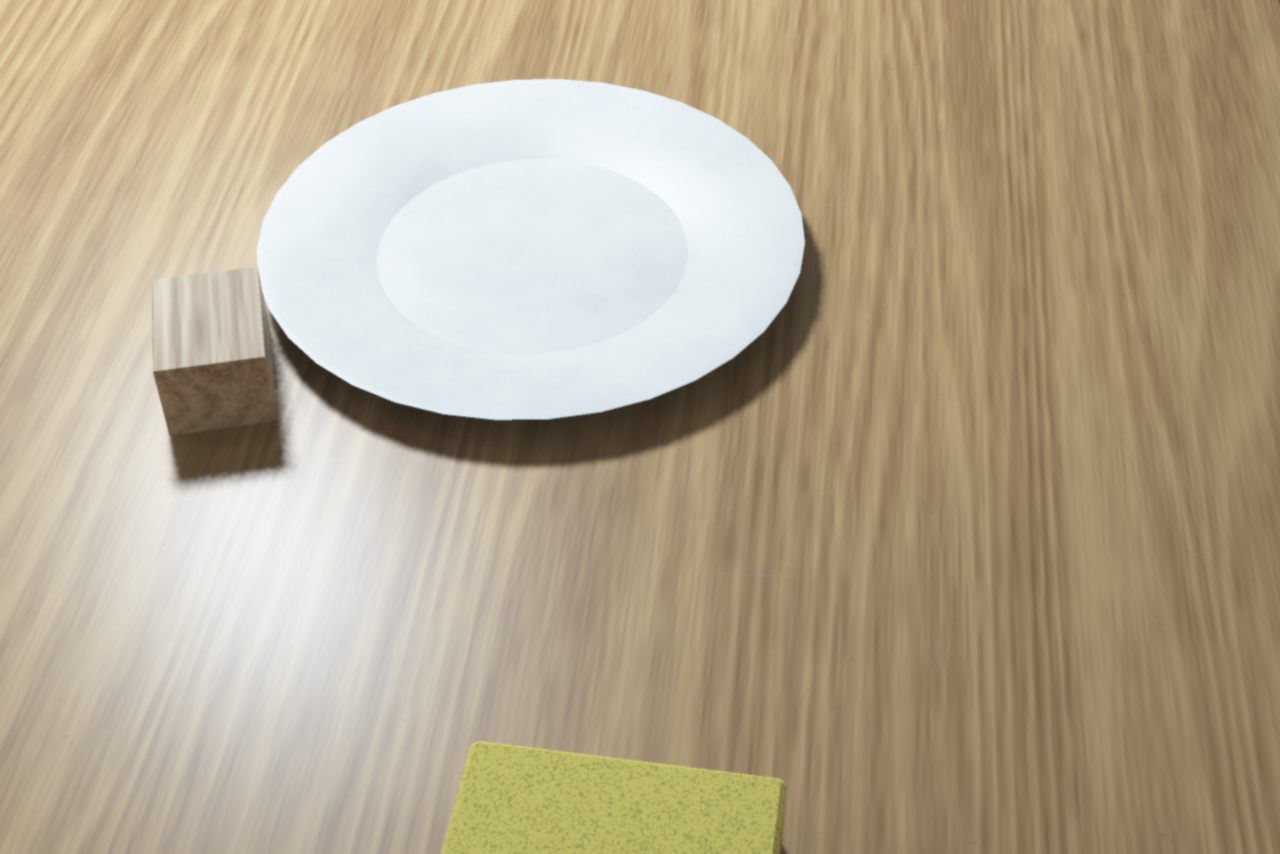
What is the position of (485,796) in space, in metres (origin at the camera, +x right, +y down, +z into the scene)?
(-0.051, 0.121, 0.606)

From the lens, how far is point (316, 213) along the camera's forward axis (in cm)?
87.2

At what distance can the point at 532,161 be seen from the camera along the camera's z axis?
2.999 ft

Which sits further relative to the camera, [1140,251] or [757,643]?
[1140,251]

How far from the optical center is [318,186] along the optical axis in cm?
88.5

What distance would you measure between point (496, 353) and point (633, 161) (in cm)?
15.0

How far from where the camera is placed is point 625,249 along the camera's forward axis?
86.3 cm

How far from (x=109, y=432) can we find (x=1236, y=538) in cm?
46.5

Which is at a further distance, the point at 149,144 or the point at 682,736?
the point at 149,144

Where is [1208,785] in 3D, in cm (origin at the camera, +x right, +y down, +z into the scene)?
(20.0, 12.6, 65.1)

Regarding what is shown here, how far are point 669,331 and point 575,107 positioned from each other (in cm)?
17.4

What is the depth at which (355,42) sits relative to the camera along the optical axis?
1.00 metres

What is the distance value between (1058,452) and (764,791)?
0.779 ft

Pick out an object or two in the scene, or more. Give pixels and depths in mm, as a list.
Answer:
- plate [530, 249]: 864 mm

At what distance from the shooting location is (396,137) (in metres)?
0.92

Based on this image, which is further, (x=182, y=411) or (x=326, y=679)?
(x=182, y=411)

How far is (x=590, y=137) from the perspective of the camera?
0.92 meters

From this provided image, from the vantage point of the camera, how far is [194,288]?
794mm
